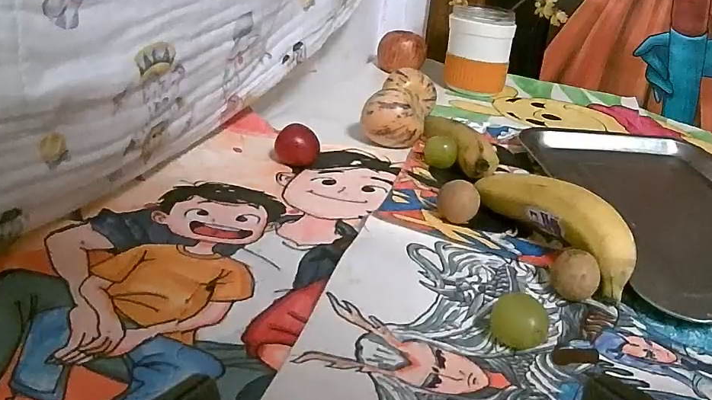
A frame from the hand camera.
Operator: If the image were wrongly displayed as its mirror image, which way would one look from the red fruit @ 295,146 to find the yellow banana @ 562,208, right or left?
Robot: left
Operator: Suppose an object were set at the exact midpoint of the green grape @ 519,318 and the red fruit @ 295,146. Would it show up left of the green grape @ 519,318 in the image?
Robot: yes
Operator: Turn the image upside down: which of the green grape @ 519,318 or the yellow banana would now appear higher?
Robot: the green grape
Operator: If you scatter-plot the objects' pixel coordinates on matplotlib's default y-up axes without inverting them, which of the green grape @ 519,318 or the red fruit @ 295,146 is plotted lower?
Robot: the red fruit
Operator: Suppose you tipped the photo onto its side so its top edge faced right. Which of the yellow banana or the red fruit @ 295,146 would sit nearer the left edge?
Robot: the yellow banana
